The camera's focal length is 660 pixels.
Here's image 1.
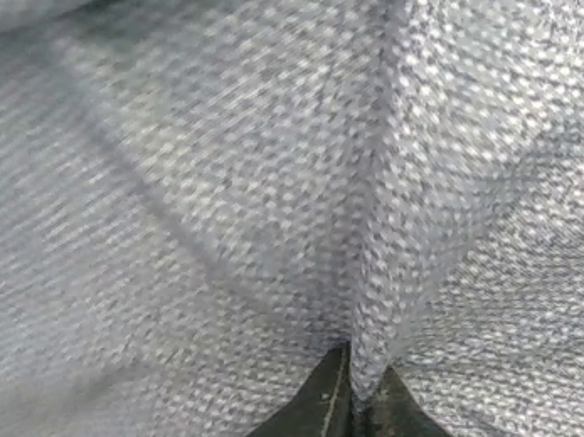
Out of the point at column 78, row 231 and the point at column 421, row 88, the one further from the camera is the point at column 78, row 231.
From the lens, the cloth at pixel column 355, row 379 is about 0.126 m away.
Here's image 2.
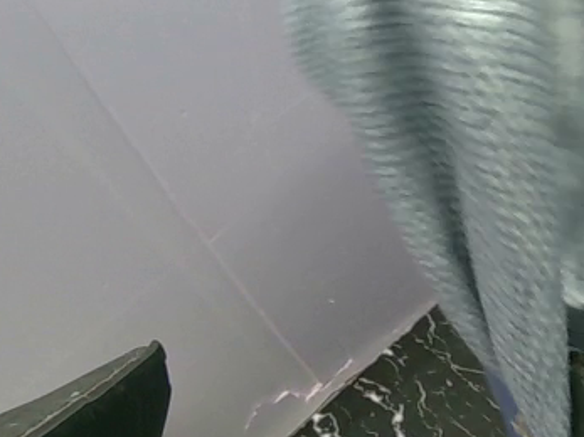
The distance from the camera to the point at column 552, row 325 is 0.120 m.
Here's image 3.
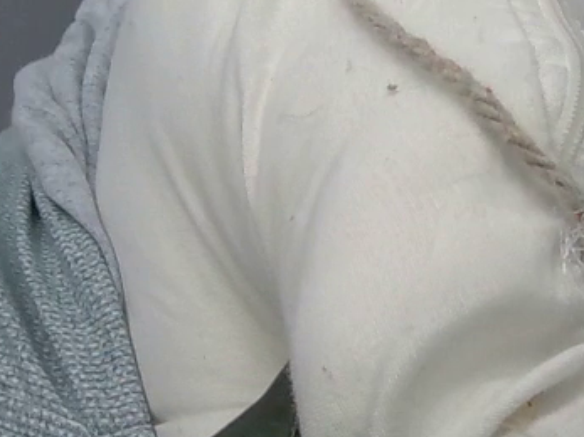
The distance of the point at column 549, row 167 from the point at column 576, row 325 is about 0.021 m.
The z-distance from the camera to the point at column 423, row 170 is 0.089 m.
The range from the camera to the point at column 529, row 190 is 0.086 m.
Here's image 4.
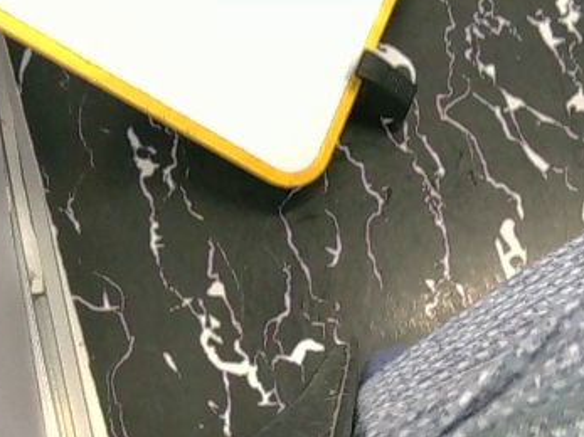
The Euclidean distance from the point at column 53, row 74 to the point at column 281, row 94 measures 0.131 m.
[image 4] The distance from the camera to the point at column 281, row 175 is 0.286 m.
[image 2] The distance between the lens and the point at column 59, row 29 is 0.490 m.
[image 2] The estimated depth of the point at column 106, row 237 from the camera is 0.556 m.
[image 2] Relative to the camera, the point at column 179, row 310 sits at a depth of 0.610 m.
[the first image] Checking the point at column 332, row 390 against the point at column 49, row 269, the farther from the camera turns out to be the point at column 49, row 269.
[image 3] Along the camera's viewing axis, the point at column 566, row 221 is 0.086 m out.
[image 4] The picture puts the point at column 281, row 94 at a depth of 0.286 m.
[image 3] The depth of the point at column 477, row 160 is 0.088 m.
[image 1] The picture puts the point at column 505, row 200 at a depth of 0.121 m.
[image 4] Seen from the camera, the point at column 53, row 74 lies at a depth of 0.349 m.
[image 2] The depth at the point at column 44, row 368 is 0.574 m.
